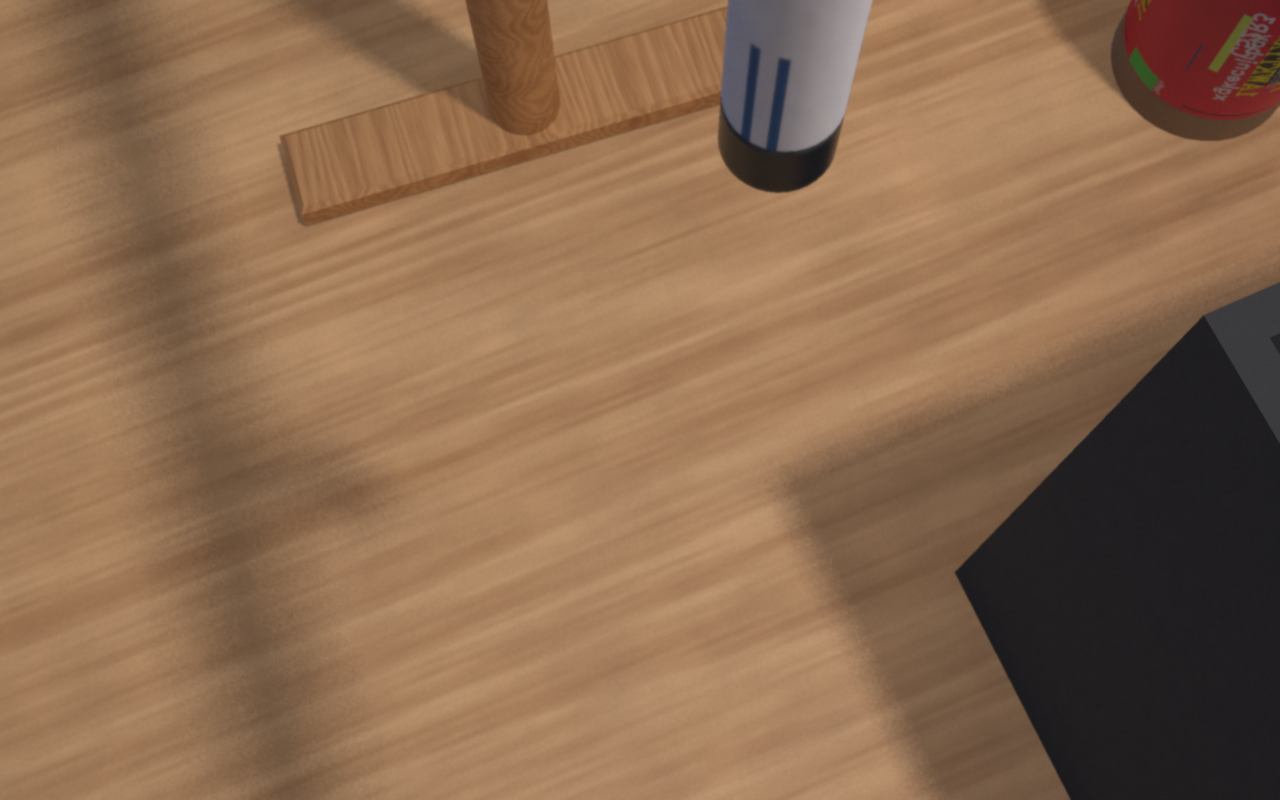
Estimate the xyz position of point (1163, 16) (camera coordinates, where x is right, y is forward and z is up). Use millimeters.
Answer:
(161, 461, 118)

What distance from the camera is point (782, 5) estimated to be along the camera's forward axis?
0.115 meters

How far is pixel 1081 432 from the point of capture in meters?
0.469

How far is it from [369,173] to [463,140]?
0.032m

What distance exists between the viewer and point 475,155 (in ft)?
1.600

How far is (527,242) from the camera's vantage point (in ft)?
1.612

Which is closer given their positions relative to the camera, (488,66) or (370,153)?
(488,66)

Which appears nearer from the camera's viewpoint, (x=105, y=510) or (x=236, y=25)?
(x=105, y=510)

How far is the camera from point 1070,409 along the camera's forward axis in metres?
0.471

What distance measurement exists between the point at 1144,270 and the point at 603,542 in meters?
0.196

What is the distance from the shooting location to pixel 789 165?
140 millimetres

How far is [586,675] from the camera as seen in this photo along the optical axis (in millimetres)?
449

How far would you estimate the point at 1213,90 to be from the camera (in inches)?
18.49

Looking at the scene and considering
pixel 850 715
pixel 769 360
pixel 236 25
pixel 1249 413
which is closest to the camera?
pixel 1249 413

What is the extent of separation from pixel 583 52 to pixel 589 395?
117mm

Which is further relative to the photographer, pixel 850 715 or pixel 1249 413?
pixel 850 715

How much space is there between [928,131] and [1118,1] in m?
0.084

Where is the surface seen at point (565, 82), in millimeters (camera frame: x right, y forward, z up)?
(-25, 495, 105)

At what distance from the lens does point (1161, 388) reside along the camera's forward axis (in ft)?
0.893

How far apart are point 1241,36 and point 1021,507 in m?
0.171

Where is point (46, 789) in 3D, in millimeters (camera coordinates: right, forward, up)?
(-174, 441, -114)

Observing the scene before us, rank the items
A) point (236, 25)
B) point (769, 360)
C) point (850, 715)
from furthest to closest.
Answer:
point (236, 25), point (769, 360), point (850, 715)

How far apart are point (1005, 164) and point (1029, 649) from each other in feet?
0.555
